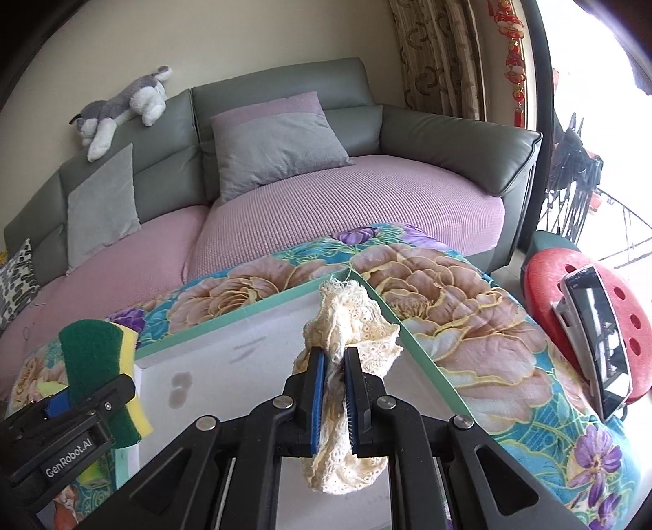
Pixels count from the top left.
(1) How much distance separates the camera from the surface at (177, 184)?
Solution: 0.748 m.
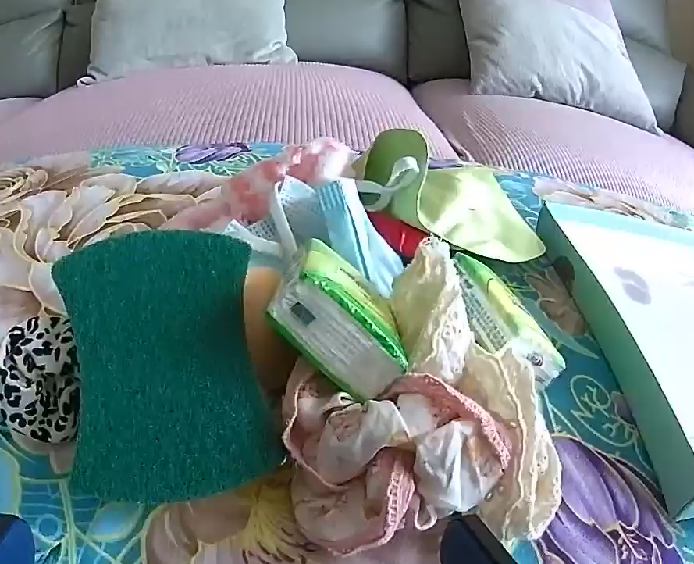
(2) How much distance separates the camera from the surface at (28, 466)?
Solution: 0.155 m.
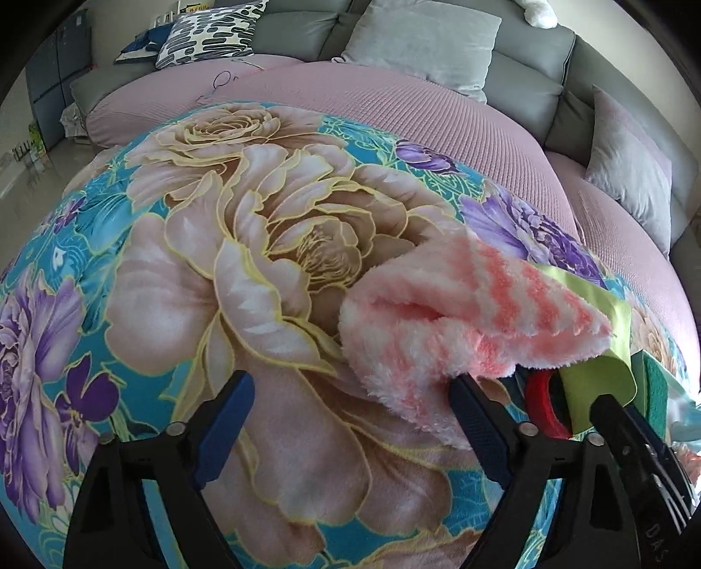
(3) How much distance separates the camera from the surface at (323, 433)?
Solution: 0.114 m.
